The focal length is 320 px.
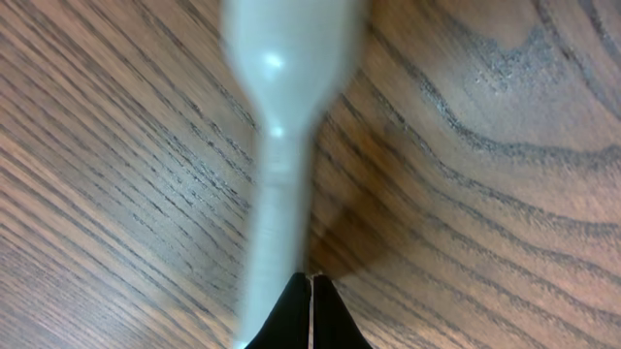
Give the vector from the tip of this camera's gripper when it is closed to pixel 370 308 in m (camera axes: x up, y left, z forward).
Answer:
(-0.012, -0.021, 0.011)

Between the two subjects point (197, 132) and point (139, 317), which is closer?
point (197, 132)

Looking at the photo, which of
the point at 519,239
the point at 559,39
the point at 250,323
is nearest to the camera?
the point at 559,39

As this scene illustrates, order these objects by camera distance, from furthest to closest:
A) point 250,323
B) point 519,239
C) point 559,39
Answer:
point 250,323 > point 519,239 > point 559,39

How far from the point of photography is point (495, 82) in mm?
74

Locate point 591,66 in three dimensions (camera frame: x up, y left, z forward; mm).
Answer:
(25, -63, 70)

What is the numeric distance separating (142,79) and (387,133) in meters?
0.07

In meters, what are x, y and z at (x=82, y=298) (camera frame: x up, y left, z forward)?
(-0.048, 0.089, 0.121)

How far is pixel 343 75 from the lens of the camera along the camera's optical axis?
0.08m

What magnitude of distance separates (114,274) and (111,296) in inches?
0.46

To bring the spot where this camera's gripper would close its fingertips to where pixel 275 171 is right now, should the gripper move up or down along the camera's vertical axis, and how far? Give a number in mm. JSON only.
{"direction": "up", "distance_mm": 35}

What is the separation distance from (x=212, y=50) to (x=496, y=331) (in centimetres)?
12.3

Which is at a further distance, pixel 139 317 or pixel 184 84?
pixel 139 317

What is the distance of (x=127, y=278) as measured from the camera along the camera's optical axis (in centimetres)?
11.4

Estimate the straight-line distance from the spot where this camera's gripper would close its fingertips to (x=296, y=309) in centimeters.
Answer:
2.5

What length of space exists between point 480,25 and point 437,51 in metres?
0.01

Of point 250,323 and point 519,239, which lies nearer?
point 519,239

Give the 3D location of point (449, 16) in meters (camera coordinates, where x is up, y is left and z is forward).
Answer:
(0.035, -0.031, 0.070)

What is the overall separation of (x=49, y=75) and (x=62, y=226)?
0.05m

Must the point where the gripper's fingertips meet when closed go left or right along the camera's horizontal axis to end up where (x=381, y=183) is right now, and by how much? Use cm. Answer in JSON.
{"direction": "right", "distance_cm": 2.0}

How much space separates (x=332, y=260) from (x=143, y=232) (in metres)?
0.06

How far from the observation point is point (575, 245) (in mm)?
89

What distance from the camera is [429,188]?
87 millimetres

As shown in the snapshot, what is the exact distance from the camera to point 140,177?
9.6 cm

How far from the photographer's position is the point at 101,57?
8.2cm

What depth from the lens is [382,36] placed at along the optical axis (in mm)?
73

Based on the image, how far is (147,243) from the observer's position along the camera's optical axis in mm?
106
